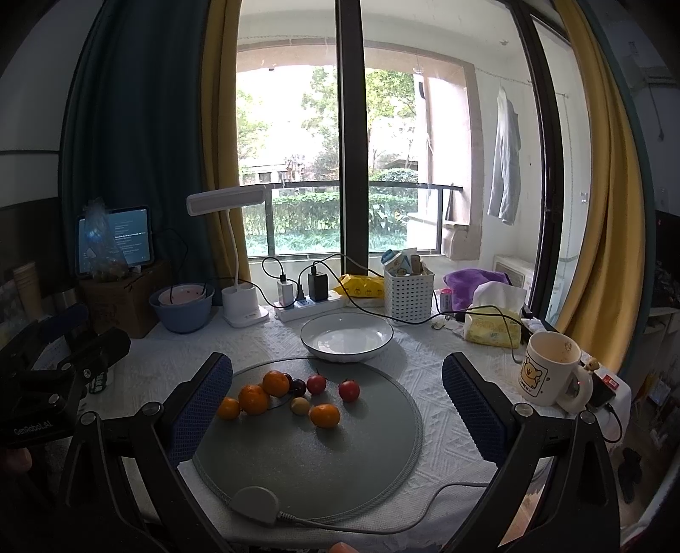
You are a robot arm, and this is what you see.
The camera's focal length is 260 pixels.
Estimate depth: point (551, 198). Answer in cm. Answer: 74.3
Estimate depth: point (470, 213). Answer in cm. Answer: 206.3
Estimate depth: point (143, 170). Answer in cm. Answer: 53.3
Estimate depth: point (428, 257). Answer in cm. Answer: 227.4
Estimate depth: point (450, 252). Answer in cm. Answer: 219.0
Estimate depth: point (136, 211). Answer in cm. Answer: 56.3
